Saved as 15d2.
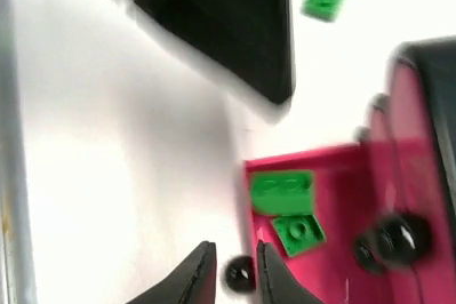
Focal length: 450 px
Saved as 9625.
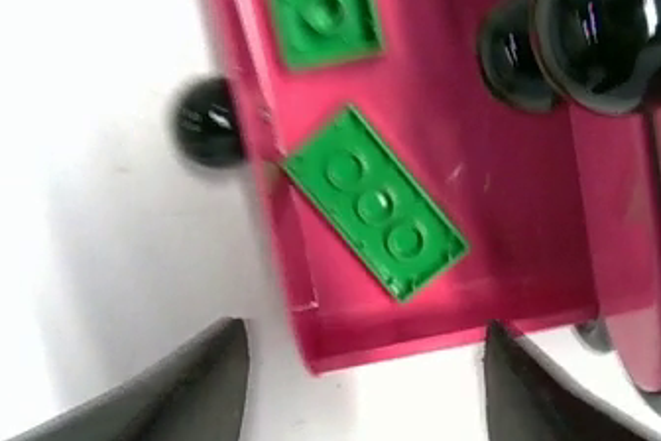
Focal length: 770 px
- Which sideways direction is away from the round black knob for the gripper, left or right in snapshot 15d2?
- Left.
